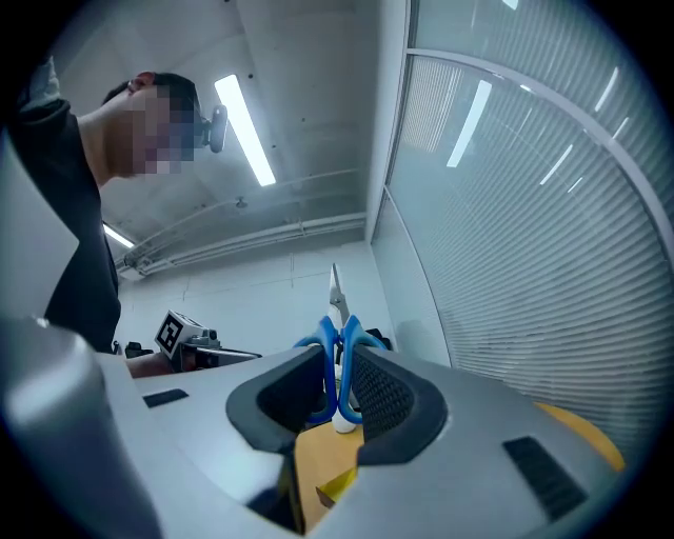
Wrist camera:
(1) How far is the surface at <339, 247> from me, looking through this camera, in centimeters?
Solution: 273.6 cm
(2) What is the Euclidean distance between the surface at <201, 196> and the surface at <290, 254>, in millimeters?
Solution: 2104 mm
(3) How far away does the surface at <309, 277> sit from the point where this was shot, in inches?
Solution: 101.0 in
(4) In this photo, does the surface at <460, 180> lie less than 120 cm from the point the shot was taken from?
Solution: Yes
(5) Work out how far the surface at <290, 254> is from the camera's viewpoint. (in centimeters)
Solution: 276.5 cm
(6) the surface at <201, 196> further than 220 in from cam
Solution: No
